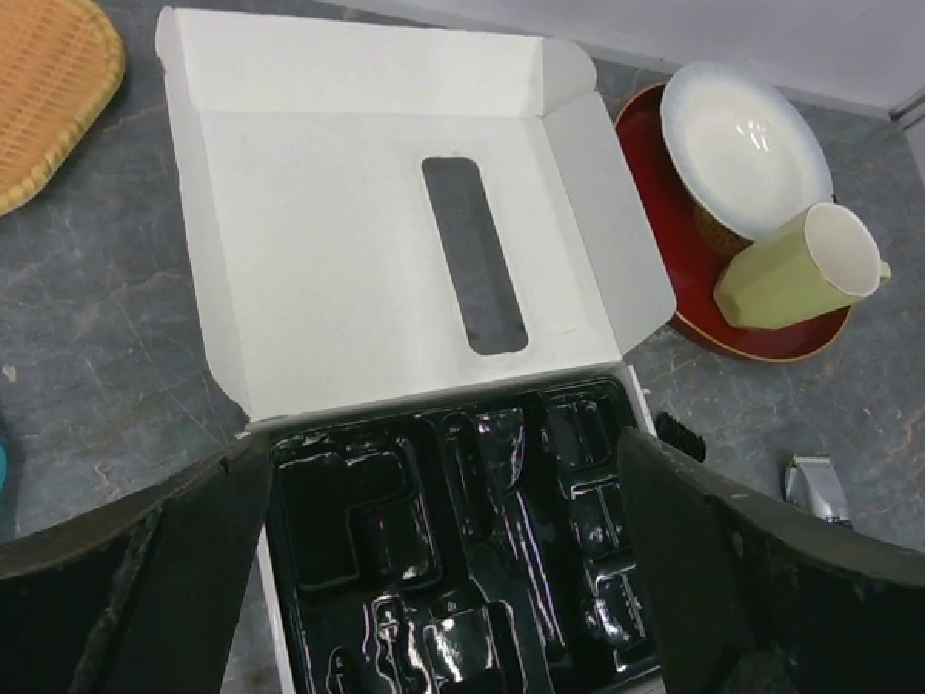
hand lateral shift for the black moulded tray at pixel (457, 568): Right 0.006 meters.
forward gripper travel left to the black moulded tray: 0.059 meters.
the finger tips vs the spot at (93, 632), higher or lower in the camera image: Higher.
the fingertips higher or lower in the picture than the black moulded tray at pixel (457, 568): Higher.
